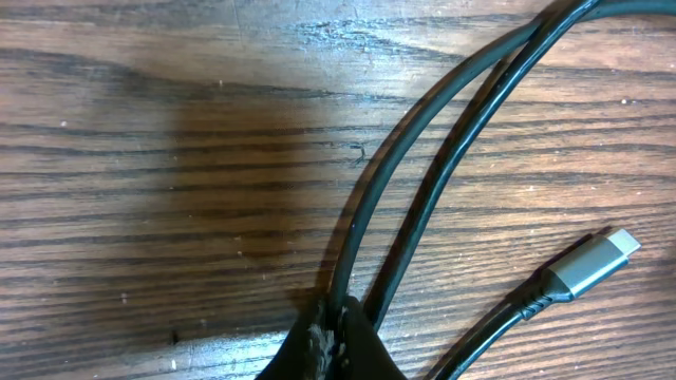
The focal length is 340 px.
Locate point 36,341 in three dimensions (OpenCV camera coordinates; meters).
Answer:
(-0.074, 0.037, 0.083)

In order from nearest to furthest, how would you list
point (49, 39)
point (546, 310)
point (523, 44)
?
point (49, 39), point (523, 44), point (546, 310)

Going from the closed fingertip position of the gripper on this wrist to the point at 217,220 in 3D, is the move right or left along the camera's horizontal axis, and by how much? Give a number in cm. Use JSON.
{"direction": "left", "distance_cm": 3.0}

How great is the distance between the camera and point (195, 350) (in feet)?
0.303

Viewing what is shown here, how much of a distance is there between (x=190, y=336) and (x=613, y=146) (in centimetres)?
13.6

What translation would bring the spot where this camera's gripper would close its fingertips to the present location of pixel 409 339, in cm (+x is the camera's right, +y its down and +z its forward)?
(2.3, 1.2, 1.0)

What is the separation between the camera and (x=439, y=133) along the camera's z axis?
9.2cm

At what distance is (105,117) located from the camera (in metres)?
0.076

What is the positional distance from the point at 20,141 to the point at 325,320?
0.080 meters

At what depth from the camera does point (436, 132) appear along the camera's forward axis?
0.303 ft

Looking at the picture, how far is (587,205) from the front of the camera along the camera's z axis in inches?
4.25

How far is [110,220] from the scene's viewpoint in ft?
0.265

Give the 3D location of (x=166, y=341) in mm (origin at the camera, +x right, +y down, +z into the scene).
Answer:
(-46, 40, 90)

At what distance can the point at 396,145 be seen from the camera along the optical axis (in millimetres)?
89

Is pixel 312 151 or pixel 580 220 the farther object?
pixel 580 220

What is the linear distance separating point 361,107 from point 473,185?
4.0 centimetres

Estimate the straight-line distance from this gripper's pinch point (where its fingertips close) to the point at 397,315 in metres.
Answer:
0.020

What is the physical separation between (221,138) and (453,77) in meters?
0.061

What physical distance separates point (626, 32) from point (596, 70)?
13 mm

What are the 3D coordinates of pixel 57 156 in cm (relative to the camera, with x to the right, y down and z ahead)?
(-6.3, -0.8, 7.6)

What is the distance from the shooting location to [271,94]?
8.2cm

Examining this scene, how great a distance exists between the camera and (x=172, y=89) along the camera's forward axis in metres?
0.077

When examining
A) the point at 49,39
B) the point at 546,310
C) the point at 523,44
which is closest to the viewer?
the point at 49,39

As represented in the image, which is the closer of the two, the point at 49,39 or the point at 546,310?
the point at 49,39

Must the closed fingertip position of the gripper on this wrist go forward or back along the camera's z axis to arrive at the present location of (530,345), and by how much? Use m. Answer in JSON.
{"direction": "forward", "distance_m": 0.021}

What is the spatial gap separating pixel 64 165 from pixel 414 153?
0.274 feet

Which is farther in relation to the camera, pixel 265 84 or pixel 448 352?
pixel 448 352
